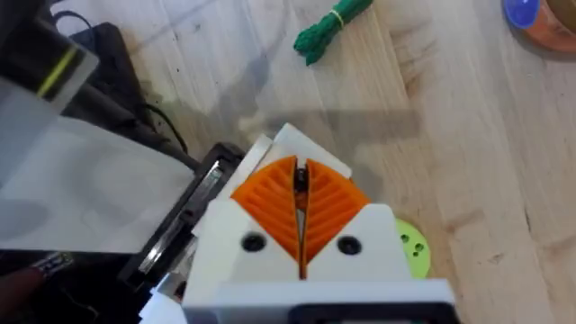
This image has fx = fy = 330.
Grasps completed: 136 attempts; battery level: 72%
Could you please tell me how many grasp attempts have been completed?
136 attempts

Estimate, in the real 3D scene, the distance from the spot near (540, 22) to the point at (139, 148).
348 mm

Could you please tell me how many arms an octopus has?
Eight arms

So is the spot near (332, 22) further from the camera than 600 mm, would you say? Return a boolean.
false

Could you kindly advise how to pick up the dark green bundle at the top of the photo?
Grip it gently around its middle, near the tie, so that the bundle stays together.

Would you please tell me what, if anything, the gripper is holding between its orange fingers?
The gripper does not appear to be holding anything.

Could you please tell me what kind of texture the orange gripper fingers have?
Parallel ridges

